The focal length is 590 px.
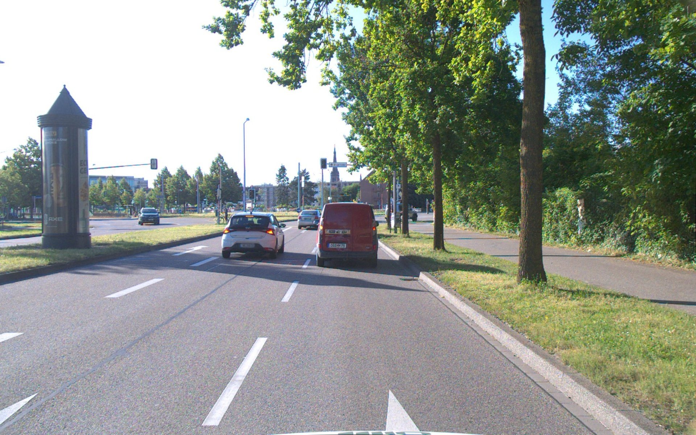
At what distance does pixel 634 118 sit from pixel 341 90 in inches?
699

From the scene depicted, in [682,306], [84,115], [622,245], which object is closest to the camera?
[682,306]

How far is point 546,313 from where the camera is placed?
7978mm

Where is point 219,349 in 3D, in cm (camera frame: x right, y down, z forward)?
(-153, 147, 668)

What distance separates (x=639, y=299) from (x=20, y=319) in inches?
370

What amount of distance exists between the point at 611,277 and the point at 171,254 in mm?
14261

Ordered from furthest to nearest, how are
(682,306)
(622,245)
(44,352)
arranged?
1. (622,245)
2. (682,306)
3. (44,352)

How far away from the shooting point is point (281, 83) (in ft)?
42.9

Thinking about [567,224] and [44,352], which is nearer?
[44,352]

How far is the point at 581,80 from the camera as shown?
16259mm

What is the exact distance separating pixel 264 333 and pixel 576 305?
4.65 m

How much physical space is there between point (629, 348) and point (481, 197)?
2686cm

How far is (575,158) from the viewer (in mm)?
25259

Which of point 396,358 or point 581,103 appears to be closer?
point 396,358

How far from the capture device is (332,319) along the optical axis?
859cm

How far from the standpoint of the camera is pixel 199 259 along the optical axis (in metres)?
18.6

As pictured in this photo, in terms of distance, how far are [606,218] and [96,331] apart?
16325 mm

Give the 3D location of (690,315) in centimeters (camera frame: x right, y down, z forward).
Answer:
(448, 129, 781)

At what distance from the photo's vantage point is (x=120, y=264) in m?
16.4

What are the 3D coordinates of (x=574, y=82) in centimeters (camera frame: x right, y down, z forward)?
(613, -347, 1624)

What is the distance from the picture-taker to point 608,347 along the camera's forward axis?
600 centimetres

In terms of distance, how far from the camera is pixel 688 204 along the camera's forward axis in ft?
47.3

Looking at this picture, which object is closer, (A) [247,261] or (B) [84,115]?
(A) [247,261]
